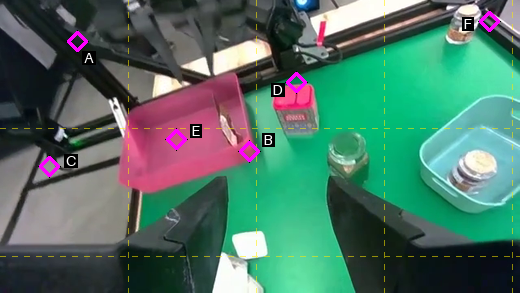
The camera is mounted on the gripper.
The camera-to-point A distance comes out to 44.7 cm.
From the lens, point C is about 199.5 cm away.
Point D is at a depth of 56.9 cm.
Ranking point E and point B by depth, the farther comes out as point E.
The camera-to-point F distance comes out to 48.8 cm.
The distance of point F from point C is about 255.5 cm.
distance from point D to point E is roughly 28.5 cm
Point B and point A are 34.8 cm apart.
